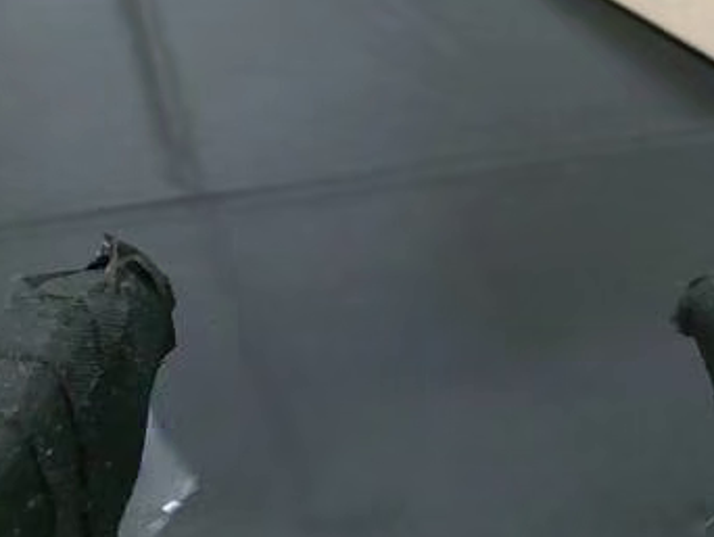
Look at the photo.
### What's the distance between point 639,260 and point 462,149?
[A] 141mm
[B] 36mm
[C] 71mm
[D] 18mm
[C]

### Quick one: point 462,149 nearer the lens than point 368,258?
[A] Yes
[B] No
[B]

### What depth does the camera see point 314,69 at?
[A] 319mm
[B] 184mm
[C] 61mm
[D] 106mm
[A]

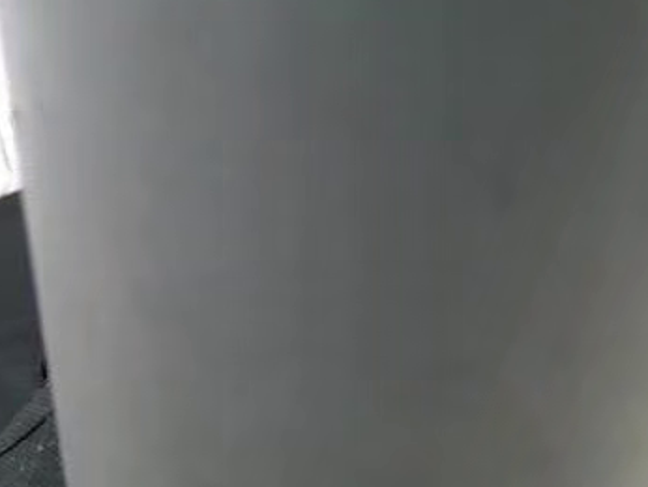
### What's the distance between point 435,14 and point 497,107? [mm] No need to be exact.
6mm

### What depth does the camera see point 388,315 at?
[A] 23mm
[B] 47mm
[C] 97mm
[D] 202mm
[B]

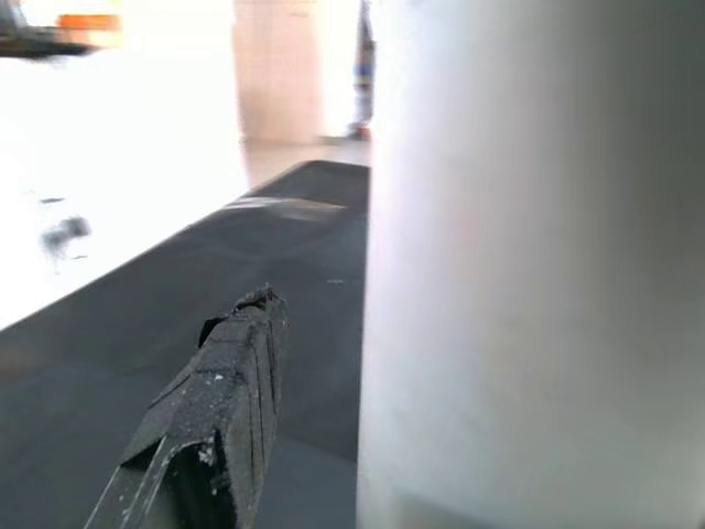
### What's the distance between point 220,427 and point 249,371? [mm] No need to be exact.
13mm

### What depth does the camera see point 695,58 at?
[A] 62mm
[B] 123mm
[A]

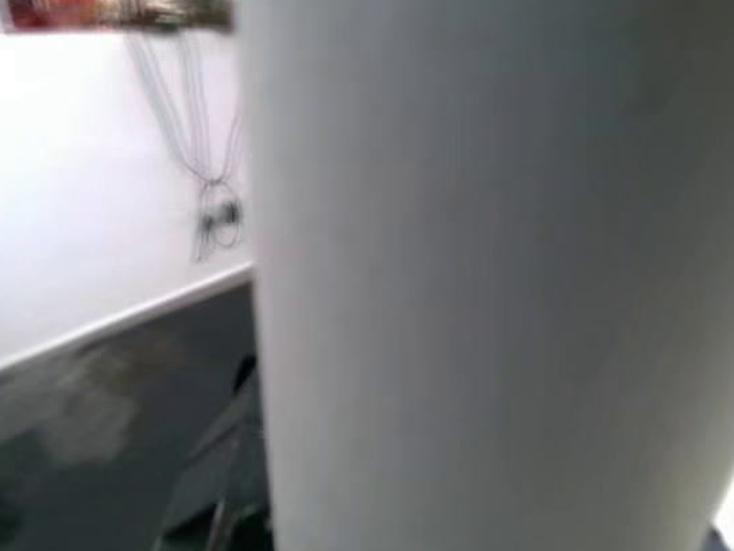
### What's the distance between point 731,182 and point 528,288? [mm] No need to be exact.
17mm

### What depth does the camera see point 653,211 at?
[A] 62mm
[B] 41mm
[B]

